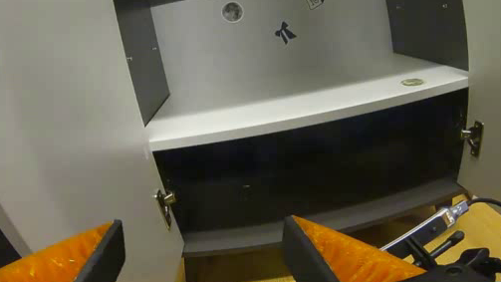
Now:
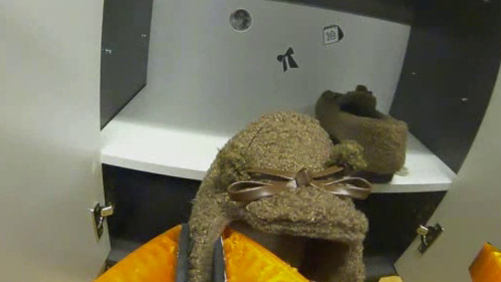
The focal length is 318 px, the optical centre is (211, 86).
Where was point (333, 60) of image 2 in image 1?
[324, 20]
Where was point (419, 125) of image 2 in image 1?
[422, 47]
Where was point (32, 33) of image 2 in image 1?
[68, 24]
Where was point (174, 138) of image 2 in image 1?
[208, 116]
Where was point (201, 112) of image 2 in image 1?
[225, 95]
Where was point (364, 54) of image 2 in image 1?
[348, 6]
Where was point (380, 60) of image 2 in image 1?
[365, 6]
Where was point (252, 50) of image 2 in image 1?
[251, 34]
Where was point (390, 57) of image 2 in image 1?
[373, 1]
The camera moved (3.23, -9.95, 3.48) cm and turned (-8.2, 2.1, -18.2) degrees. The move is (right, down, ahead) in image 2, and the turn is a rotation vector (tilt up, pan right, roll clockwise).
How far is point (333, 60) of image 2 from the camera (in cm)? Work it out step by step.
In image 1: (324, 20)
Lens distortion: too large to triangulate
Estimated depth ~ 54.2 cm
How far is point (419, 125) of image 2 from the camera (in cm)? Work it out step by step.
In image 1: (422, 47)
Lens distortion: too large to triangulate
Estimated depth ~ 44.5 cm
